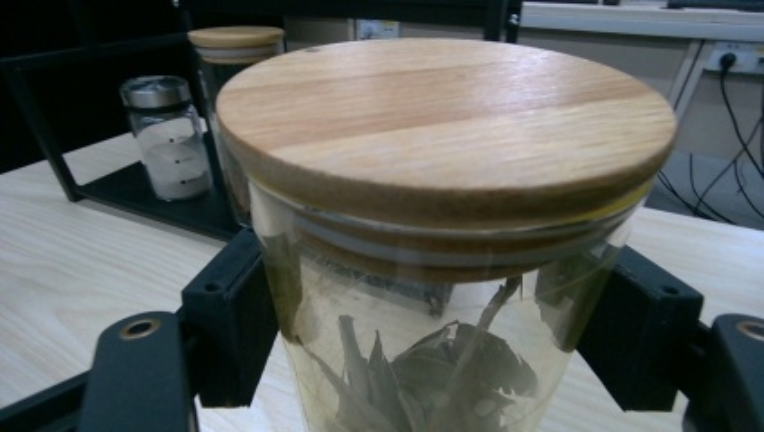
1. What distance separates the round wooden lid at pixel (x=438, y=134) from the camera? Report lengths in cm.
5 cm
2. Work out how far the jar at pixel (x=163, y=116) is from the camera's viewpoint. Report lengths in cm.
34 cm
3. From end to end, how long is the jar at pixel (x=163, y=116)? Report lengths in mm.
113 mm
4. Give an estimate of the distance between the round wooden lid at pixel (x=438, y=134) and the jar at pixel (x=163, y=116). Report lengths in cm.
36 cm
